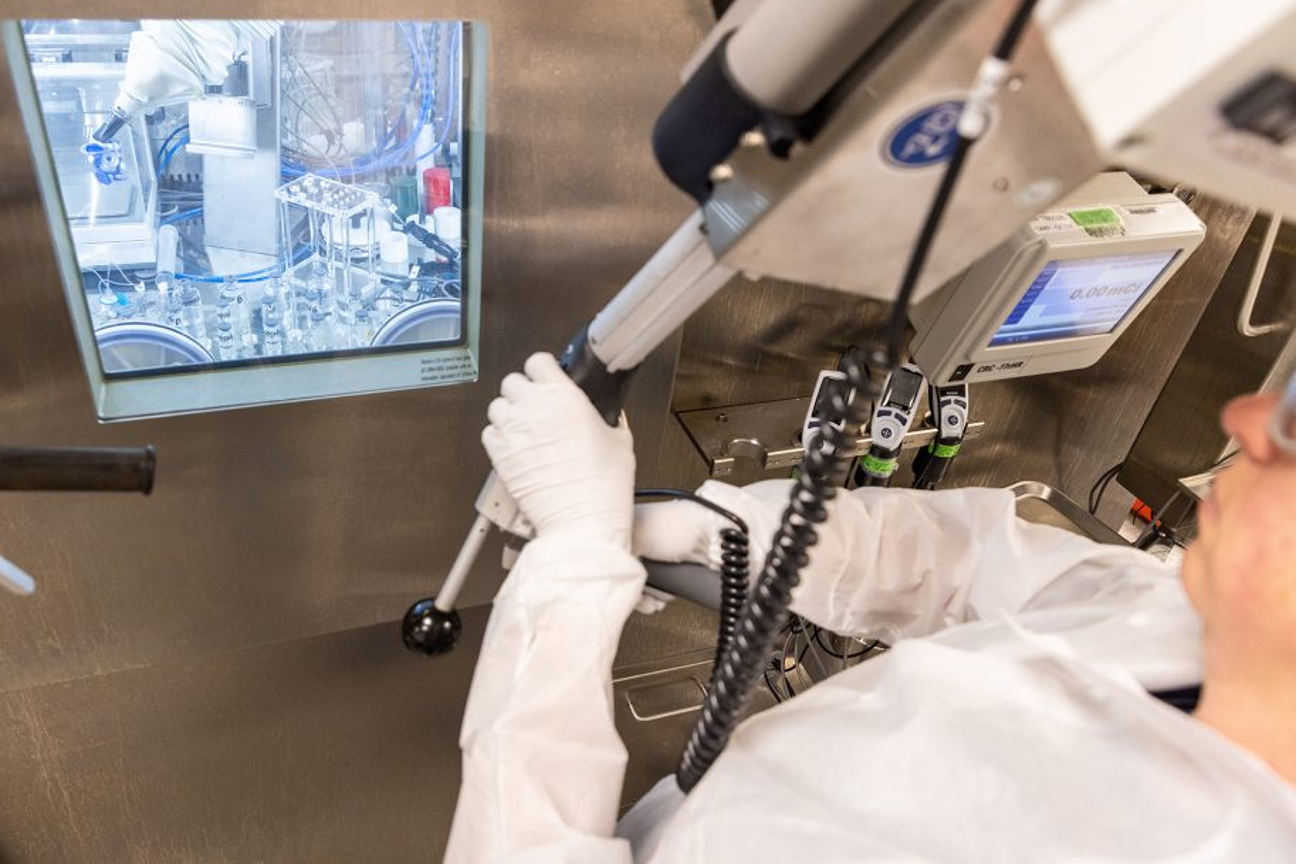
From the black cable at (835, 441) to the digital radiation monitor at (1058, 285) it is 0.447 metres.
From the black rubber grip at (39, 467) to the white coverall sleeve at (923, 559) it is 0.658 metres.
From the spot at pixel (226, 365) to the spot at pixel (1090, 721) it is 0.670 metres.
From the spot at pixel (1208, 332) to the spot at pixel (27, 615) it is 1.285 metres.
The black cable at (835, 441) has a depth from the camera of 0.651 metres.
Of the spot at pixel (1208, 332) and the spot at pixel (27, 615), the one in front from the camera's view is the spot at pixel (27, 615).
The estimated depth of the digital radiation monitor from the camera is 0.975 metres.
